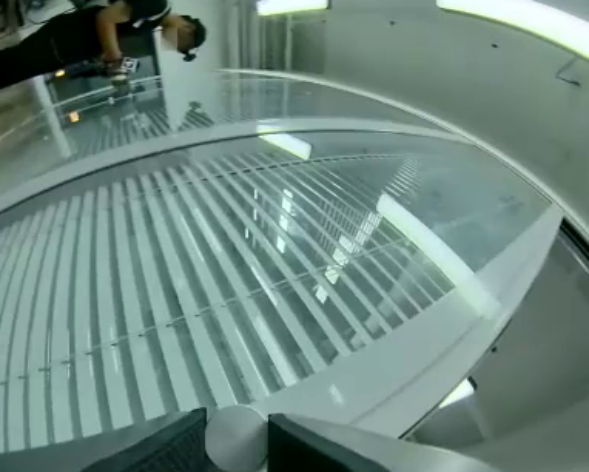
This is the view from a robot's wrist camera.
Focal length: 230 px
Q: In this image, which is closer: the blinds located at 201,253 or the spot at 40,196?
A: The blinds located at 201,253 is closer.
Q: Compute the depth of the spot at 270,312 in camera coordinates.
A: Depth: 14.4 centimeters.
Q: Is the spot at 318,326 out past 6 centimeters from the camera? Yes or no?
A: Yes
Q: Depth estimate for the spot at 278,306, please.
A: It's about 14.8 centimeters away.
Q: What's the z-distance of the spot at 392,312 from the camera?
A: Its depth is about 17.2 centimeters.
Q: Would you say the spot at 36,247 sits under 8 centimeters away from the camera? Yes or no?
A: No
